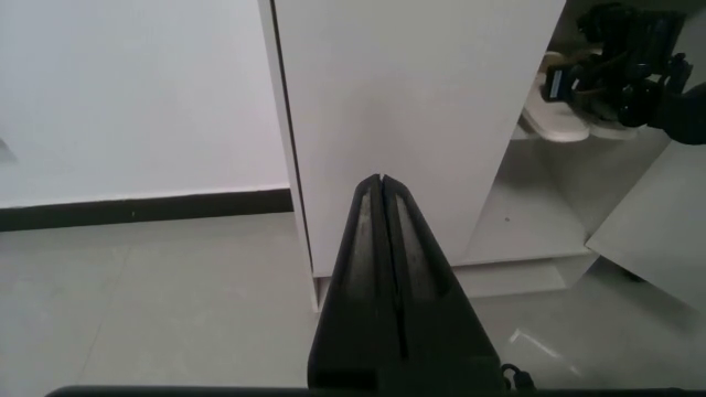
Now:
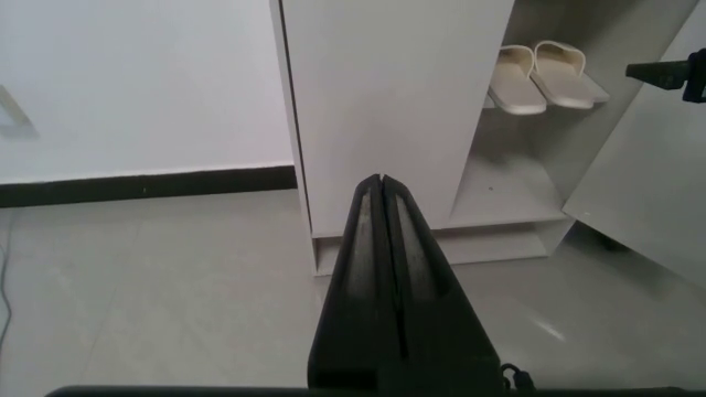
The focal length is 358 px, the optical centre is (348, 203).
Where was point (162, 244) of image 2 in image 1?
[150, 274]
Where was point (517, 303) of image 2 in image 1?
[535, 345]
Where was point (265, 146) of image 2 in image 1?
[261, 168]
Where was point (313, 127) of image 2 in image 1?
[312, 167]
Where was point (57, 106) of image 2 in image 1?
[34, 127]
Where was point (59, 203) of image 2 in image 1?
[40, 227]
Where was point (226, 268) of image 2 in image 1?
[218, 302]
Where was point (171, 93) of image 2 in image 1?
[158, 113]
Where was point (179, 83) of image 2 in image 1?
[166, 103]
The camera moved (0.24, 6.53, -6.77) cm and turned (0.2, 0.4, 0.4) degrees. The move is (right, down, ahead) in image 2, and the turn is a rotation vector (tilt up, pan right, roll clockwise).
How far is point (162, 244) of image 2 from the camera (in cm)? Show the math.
Same point in image 1: (150, 274)
Lens distortion: small
Without the rotation = (150, 274) rotated by (-0.2, -0.4, -0.4) degrees = (147, 277)
Parallax in y = 277 - 244 = 33 px
Pixels from centre = 277 - 203 = 74 px
Depth = (focal length · move down - pixels from centre · move ahead) / parallax = (358 · 6.53 - 74 · (-6.77)) / 33 = (2337.74 - (-500.98)) / 33 = 2838.72 / 33 = 86.0 cm
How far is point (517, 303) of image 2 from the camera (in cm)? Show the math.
Same point in image 1: (535, 345)
Lens distortion: small
Without the rotation = (535, 345) rotated by (-0.2, -0.4, -0.4) degrees = (533, 345)
Parallax in y = 345 - 303 = 42 px
Pixels from centre = 345 - 203 = 142 px
Depth = (focal length · move down - pixels from centre · move ahead) / parallax = (358 · 6.53 - 142 · (-6.77)) / 42 = (2337.74 - (-961.34)) / 42 = 3299.08 / 42 = 78.5 cm
